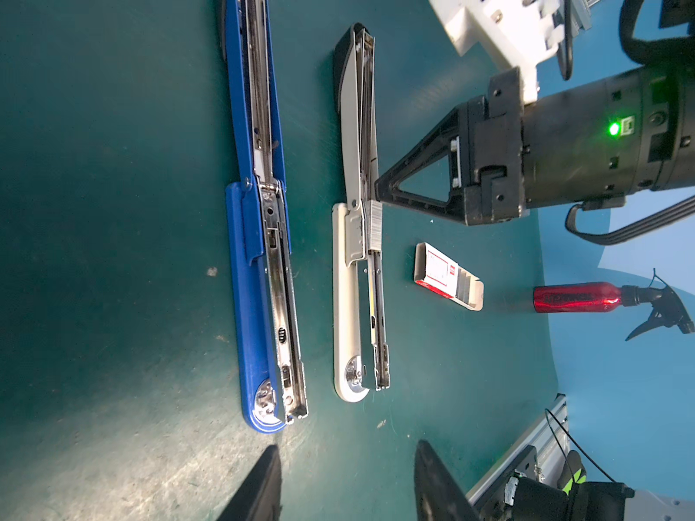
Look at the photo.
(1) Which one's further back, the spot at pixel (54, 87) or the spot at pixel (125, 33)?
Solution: the spot at pixel (125, 33)
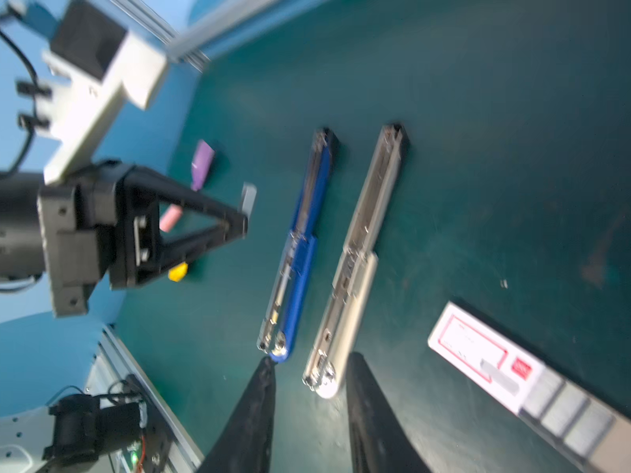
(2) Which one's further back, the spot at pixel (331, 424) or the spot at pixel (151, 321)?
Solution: the spot at pixel (151, 321)
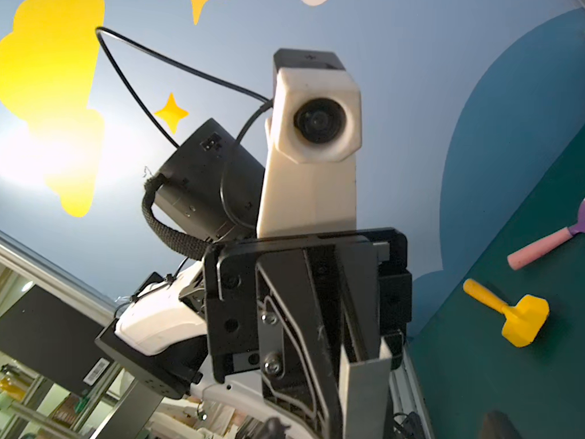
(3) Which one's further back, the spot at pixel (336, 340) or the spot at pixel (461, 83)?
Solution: the spot at pixel (461, 83)
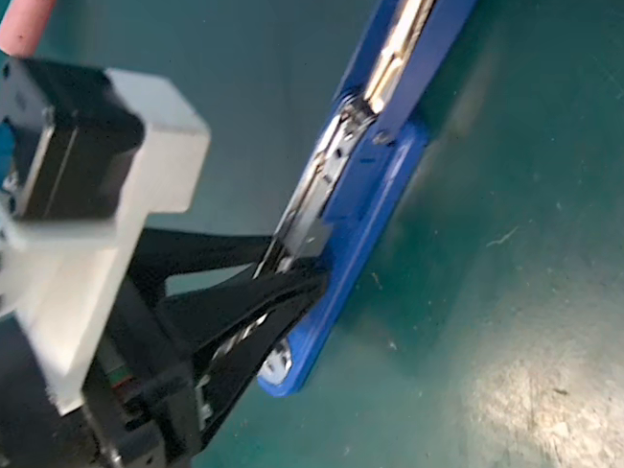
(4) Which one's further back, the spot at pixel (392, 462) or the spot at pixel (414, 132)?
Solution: the spot at pixel (392, 462)
